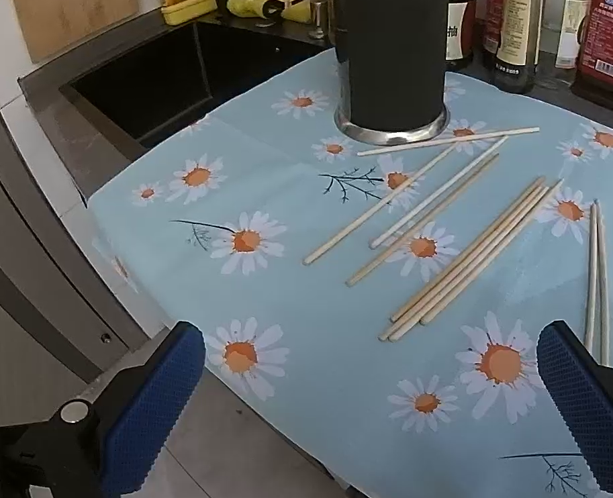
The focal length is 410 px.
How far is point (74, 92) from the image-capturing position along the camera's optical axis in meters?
0.611

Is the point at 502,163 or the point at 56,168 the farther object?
the point at 56,168

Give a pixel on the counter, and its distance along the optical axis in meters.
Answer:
(336, 399), 0.230 meters

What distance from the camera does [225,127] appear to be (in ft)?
1.423

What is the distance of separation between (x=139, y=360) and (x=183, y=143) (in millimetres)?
1042

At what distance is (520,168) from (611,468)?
1.070 feet

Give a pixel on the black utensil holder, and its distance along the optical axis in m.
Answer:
(391, 40), 0.310 m

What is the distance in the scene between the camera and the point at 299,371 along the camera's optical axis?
24.5 cm

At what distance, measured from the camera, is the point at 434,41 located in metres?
0.318

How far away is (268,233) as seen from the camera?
32.4 centimetres

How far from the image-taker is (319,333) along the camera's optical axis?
0.852ft

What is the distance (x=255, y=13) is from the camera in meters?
0.684

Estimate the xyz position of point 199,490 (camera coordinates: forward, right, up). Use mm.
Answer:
(970, -314, -660)

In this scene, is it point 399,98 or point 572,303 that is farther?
point 399,98

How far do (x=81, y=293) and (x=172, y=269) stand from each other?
88.4 centimetres

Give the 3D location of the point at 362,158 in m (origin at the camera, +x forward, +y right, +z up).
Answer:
(0.369, 0.050, 0.082)

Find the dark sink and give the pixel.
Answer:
[155,88]

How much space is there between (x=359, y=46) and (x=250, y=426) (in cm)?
102.7

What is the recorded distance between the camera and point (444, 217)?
308 mm

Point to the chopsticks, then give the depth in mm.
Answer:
[470,256], 278 mm

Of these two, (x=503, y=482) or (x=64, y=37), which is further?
(x=64, y=37)
